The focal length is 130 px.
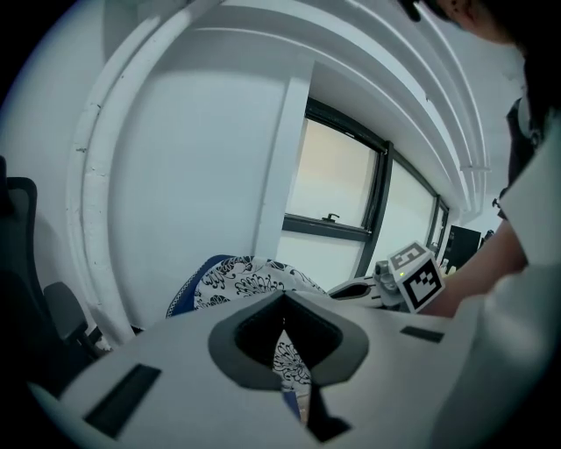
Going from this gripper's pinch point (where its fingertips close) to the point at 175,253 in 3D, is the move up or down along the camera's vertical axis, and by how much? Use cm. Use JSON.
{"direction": "down", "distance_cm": 7.3}

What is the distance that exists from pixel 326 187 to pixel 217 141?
2.565ft

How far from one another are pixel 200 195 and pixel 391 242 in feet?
5.76

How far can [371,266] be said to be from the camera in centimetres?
119.1

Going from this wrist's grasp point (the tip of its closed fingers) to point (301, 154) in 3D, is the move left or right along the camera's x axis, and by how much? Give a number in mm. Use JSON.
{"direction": "right", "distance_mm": 146}

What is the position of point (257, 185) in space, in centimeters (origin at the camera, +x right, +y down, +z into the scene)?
(-8.9, -15.5, 50.2)

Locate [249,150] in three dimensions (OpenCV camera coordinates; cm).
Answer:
(-11.9, -29.0, 46.8)

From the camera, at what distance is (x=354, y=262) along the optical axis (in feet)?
3.67

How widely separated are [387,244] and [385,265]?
4.742ft

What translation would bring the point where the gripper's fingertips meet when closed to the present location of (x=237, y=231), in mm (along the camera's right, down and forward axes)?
(-182, -28, 411)

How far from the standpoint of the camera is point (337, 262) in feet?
3.52

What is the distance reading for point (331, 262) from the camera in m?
1.05

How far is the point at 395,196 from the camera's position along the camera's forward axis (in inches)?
43.89

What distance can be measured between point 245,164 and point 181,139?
0.954ft

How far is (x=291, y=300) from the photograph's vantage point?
0.09 metres

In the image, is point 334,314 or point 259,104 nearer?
point 334,314

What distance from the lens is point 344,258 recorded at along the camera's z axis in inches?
42.34

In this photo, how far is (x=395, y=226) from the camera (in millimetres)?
1192

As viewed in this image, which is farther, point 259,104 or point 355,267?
point 355,267

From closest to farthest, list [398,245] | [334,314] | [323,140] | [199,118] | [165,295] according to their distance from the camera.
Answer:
[334,314] < [199,118] < [165,295] < [323,140] < [398,245]

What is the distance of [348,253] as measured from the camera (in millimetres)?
1073

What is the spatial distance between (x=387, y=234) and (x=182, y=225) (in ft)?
5.56

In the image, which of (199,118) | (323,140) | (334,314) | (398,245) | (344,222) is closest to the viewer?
(334,314)

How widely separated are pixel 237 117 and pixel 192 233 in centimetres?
50.6

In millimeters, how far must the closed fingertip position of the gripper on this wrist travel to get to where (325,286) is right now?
1190

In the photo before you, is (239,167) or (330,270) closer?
(239,167)

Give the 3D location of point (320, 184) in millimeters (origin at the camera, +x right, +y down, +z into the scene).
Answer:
(298, -298, 930)
